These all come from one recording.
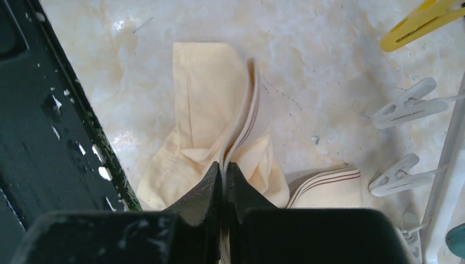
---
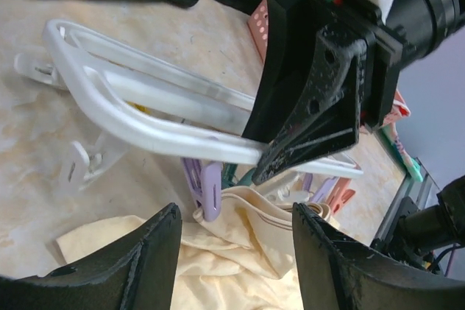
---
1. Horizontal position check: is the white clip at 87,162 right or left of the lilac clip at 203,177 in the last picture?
left
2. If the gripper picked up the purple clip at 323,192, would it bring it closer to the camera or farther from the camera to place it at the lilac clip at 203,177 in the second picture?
closer
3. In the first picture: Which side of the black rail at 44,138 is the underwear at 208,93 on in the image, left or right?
right
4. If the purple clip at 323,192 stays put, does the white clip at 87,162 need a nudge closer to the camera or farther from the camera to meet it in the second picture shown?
farther
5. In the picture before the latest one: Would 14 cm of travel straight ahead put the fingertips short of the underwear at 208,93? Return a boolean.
False
